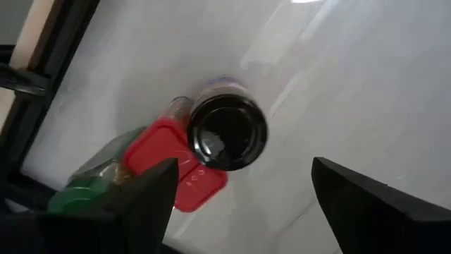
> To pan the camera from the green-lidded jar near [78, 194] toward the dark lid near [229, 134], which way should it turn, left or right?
right
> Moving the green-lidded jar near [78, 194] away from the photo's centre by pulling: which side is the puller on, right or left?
left
